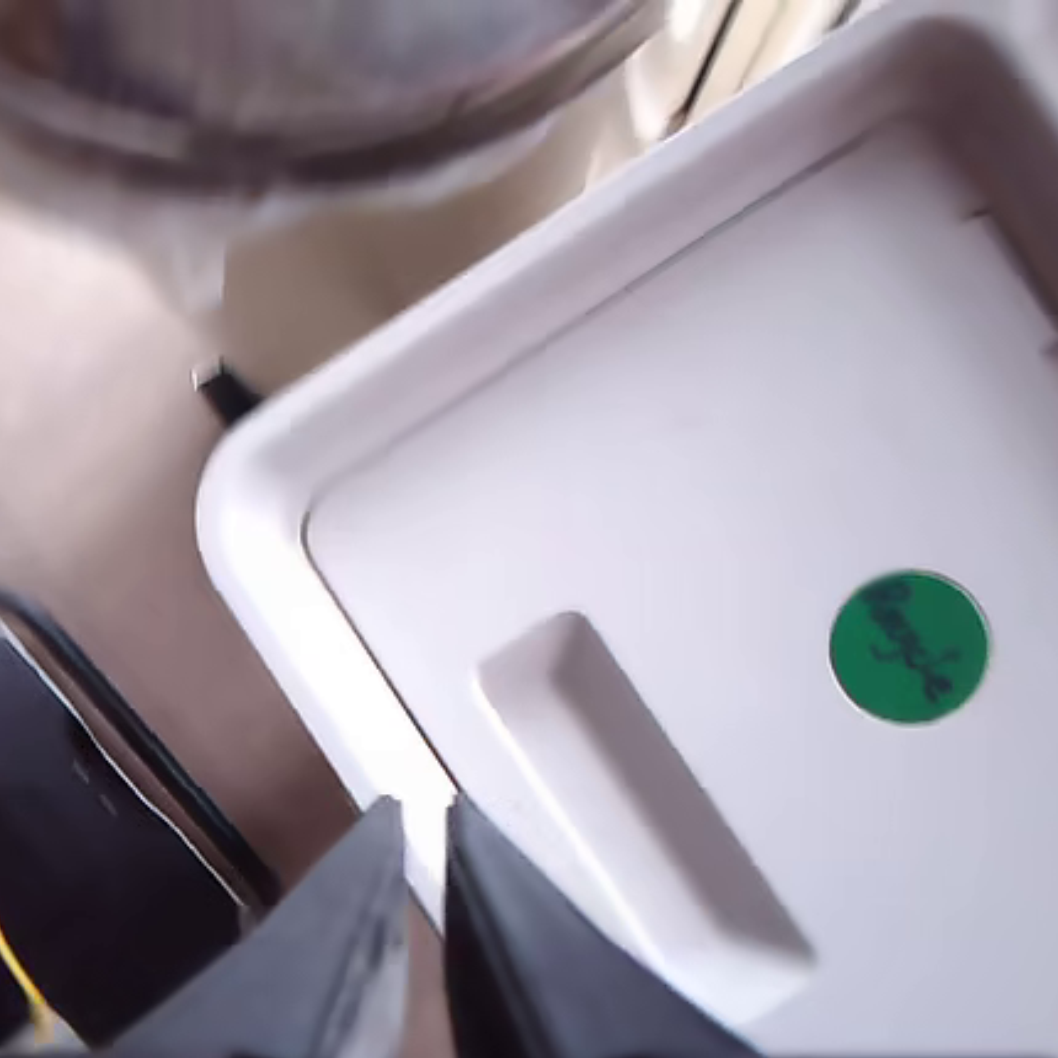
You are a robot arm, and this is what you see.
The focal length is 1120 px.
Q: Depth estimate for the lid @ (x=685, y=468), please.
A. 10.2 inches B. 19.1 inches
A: A
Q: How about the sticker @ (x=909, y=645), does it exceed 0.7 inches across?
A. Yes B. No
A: A
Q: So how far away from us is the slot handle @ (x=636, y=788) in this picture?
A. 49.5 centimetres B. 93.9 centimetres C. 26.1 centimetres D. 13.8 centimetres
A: C
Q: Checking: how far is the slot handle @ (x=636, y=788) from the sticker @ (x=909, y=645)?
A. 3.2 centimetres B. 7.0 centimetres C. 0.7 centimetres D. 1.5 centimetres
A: B
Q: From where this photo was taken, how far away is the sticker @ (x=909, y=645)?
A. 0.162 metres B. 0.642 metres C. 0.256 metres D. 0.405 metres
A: C
